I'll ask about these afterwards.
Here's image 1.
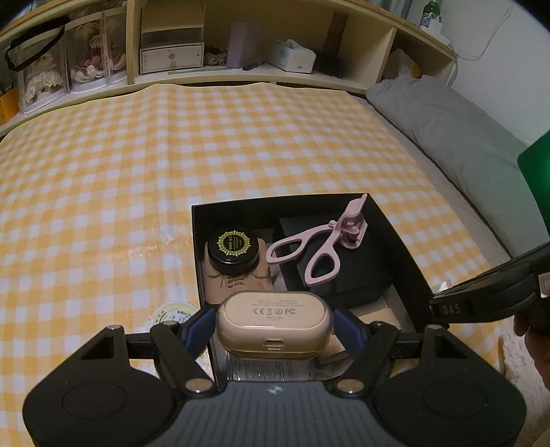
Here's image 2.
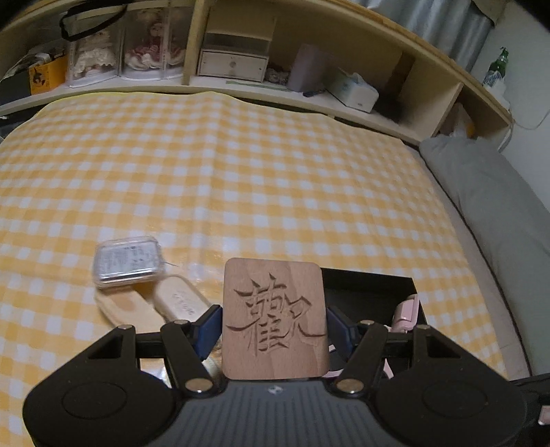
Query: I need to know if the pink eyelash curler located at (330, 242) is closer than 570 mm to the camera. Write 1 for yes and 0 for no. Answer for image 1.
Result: 1
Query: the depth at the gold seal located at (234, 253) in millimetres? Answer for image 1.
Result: 236
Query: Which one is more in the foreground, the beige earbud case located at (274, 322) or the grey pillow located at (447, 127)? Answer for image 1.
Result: beige earbud case
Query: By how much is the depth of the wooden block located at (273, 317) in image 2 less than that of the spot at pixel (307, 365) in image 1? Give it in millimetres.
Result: 90
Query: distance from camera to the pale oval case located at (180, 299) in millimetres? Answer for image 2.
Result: 216
